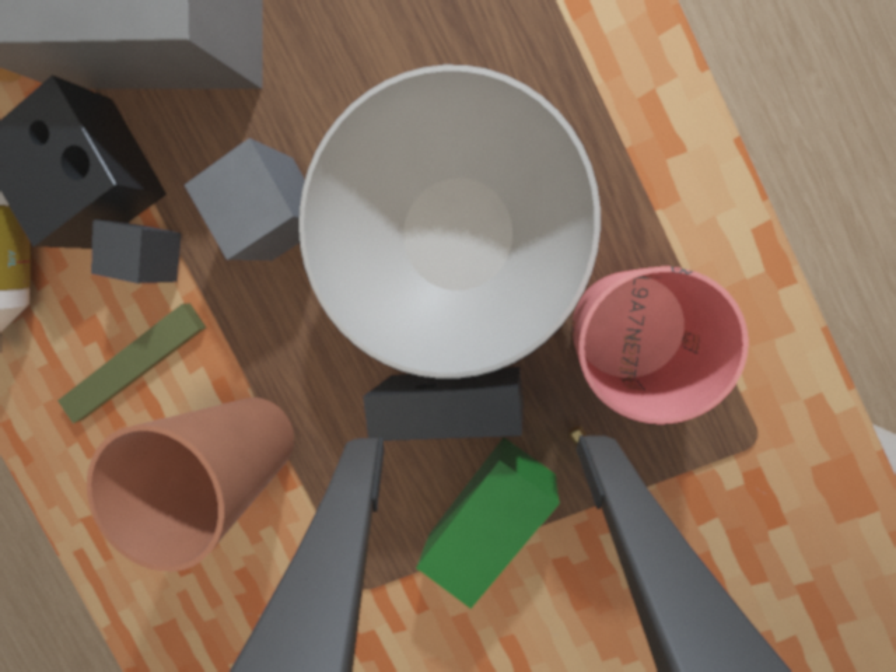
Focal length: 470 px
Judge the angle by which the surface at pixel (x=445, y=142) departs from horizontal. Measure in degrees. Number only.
45
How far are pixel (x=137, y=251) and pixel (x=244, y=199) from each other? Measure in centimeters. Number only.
9.2
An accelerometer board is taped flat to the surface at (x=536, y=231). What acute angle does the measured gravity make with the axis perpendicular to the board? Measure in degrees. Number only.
43
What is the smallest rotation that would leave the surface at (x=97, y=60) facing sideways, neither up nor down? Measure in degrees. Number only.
0
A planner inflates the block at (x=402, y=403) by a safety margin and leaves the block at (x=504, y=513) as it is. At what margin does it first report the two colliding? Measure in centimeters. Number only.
2.0
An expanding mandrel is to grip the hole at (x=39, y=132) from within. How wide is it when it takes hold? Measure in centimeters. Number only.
1.5
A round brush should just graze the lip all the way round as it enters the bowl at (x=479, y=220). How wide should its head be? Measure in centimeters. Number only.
15.3
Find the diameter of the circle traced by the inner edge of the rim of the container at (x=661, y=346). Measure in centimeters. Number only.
6.9
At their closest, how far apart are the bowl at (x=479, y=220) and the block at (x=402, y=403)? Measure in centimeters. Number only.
0.9
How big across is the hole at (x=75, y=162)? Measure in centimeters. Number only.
2.1
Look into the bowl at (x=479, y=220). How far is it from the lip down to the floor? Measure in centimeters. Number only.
5.2
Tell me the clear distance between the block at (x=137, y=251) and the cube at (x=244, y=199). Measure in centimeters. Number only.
5.0
